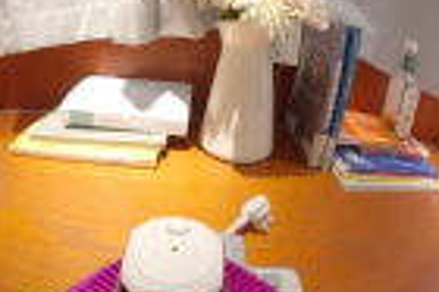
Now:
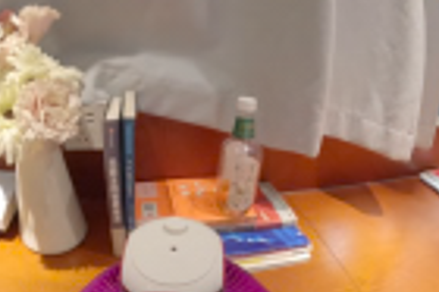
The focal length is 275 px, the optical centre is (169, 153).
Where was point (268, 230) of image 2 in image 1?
[414, 160]
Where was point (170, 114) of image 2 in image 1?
hidden
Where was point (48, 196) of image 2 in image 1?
[259, 95]
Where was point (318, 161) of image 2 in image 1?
[431, 117]
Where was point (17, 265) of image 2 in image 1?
[206, 173]
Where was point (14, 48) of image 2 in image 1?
out of view
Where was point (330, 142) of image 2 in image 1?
out of view
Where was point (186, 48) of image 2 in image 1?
out of view
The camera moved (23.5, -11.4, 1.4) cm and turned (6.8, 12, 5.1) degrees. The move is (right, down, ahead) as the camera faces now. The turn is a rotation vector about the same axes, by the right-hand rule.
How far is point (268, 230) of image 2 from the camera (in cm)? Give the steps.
Match in image 1: (414, 160)
Lens distortion: too large to triangulate
Depth by eye ≈ 45.6 cm
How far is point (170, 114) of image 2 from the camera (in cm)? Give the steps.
Match in image 1: hidden, so can't triangulate
Depth by eye ≈ 51.4 cm
